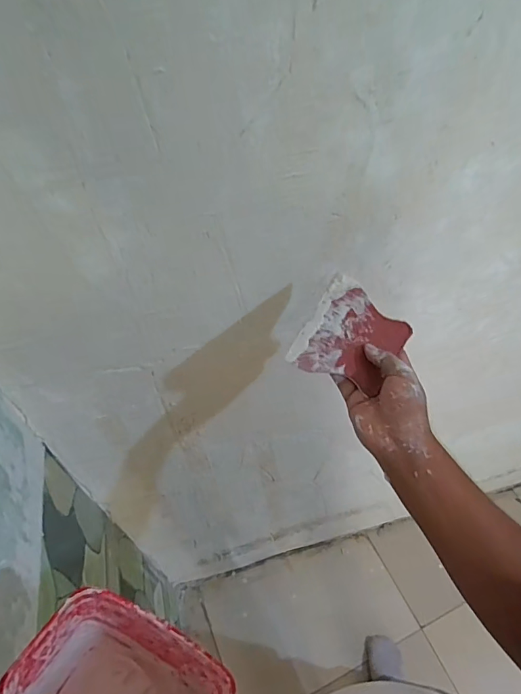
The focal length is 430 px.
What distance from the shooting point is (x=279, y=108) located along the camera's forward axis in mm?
405

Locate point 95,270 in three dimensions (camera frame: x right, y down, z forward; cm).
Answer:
(-17.1, -7.6, 48.3)

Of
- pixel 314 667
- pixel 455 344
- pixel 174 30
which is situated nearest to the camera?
pixel 174 30

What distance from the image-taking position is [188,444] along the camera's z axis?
2.559ft

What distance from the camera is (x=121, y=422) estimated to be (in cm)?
69.2

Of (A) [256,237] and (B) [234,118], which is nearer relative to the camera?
(B) [234,118]

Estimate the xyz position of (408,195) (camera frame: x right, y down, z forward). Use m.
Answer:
(0.175, -0.171, 0.502)

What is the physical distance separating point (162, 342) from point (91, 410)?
17.2cm

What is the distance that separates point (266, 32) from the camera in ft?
1.187

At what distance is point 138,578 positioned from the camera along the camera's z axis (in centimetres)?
100.0

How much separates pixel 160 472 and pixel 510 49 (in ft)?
2.612

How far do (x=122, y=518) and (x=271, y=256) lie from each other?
27.79 inches

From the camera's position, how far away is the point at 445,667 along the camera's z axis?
47.40 inches

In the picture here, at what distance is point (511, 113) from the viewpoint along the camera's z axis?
0.451 meters

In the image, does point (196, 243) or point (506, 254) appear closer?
point (196, 243)

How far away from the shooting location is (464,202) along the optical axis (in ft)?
1.731

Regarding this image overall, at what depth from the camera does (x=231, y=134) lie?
16.25 inches

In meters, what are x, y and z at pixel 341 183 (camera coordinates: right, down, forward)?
(0.090, -0.171, 0.472)

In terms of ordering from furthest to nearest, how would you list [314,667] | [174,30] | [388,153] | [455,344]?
[314,667] > [455,344] > [388,153] > [174,30]

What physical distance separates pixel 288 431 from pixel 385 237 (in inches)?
20.81

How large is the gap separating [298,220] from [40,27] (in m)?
0.264

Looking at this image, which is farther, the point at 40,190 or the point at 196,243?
the point at 196,243

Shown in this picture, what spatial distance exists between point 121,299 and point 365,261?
11.84 inches
